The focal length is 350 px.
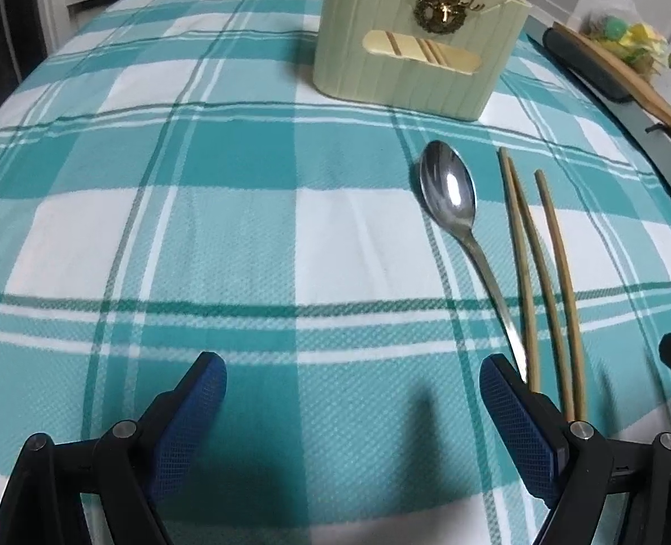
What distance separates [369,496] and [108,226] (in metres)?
0.189

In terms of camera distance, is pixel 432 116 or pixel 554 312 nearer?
pixel 554 312

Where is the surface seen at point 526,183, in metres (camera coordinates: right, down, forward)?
(0.152, -0.070, 0.242)

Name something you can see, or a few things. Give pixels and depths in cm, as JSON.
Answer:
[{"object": "teal plaid tablecloth", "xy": [184, 239], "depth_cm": 17.1}, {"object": "cream utensil holder", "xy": [410, 52], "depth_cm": 22.3}, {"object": "steel spoon", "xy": [458, 222], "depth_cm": 19.7}]

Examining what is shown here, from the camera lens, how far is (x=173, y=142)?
0.682ft

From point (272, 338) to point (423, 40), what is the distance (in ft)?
0.759

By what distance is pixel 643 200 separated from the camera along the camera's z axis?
281 mm

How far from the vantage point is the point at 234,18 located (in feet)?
1.136

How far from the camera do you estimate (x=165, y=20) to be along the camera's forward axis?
33.9 cm

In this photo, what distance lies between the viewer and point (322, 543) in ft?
0.349

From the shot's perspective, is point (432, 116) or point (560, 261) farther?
point (432, 116)

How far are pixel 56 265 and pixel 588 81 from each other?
72.9 cm

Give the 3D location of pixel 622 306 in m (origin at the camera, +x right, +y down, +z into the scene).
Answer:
(0.211, 0.028, 0.192)

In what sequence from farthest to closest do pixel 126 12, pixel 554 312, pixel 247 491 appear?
pixel 126 12
pixel 554 312
pixel 247 491

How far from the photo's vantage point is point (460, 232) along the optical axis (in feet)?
0.655

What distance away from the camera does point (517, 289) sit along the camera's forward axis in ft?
0.607

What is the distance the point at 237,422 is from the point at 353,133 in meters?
0.201

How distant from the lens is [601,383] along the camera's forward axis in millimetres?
158
